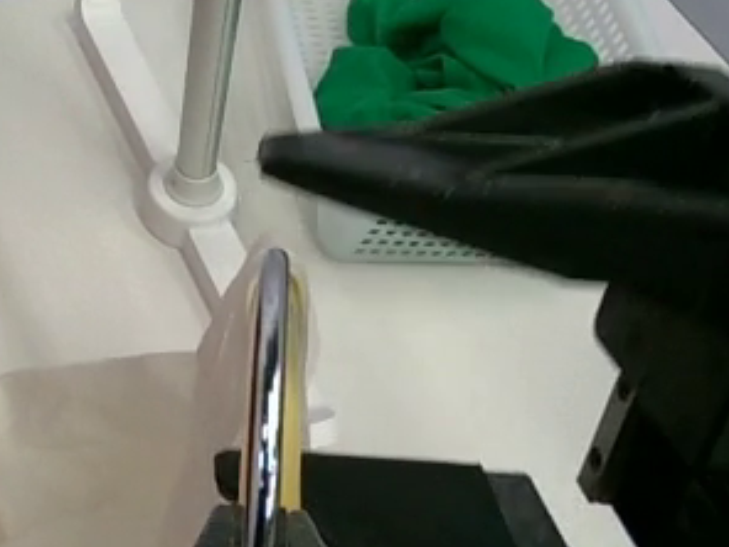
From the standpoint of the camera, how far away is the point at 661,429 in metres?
0.19

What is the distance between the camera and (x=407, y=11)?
672 mm

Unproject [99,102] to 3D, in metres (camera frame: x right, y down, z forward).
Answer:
(-0.178, -0.114, 0.650)

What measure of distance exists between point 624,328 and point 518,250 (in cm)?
6.2

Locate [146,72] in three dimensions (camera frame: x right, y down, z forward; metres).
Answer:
(-0.146, -0.133, 0.654)

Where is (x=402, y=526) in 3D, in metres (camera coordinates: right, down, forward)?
(0.008, 0.054, 0.202)

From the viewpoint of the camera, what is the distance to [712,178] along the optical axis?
166 millimetres

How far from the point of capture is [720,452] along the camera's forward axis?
0.558 ft

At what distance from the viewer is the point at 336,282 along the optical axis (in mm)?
612

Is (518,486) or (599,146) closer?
(599,146)

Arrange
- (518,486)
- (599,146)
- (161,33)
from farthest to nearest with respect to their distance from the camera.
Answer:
(161,33)
(518,486)
(599,146)

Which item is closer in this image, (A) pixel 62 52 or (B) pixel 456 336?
(B) pixel 456 336

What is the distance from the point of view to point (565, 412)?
601 millimetres

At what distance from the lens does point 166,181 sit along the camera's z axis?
586mm

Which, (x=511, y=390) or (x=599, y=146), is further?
(x=511, y=390)

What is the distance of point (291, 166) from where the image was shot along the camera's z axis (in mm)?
167

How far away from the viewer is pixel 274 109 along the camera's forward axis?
0.69 m

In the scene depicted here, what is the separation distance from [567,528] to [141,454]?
0.807 feet

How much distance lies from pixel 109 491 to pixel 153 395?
0.06 m

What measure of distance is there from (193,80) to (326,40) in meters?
0.24

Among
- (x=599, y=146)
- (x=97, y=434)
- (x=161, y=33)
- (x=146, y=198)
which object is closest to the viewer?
(x=599, y=146)

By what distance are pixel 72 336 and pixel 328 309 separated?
0.16 meters

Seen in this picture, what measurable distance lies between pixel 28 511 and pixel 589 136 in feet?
1.28
